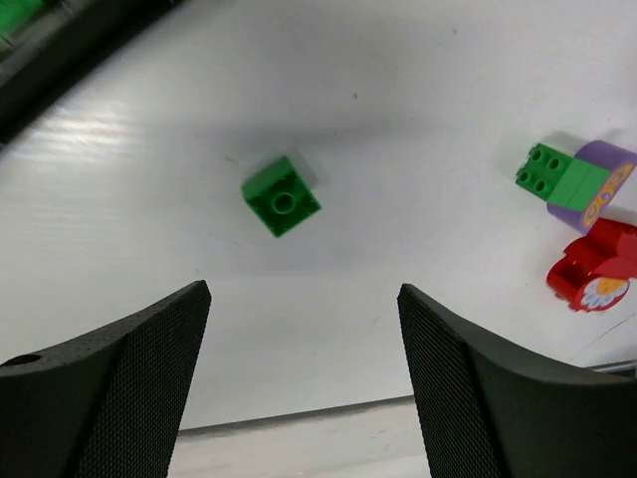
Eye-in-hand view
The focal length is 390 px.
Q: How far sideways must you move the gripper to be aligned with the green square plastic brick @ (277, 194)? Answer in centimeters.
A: Left by 1.7 centimetres.
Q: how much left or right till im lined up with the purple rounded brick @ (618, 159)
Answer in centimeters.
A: Right by 20.7 centimetres.
